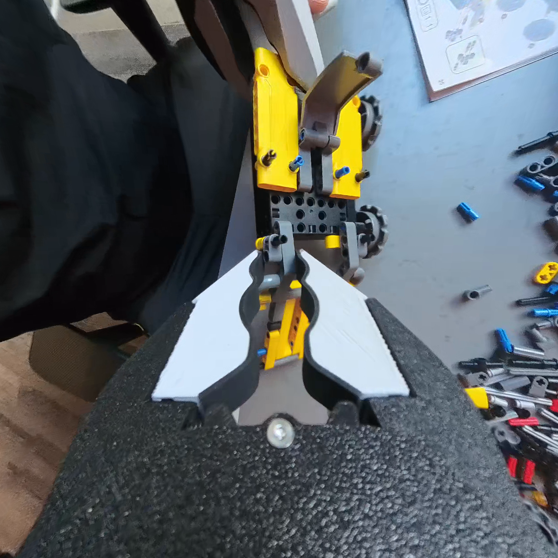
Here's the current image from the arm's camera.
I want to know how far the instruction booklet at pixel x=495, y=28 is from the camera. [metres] 0.166 m
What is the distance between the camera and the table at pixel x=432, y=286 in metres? 0.186 m
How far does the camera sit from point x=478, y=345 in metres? 0.177 m
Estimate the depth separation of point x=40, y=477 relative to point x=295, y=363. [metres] 1.190 m
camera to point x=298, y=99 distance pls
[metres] 0.138 m
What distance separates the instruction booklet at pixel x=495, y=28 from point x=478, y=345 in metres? 0.224 m
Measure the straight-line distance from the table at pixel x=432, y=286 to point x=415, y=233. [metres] 0.042 m
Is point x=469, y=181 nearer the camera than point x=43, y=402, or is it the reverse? point x=469, y=181
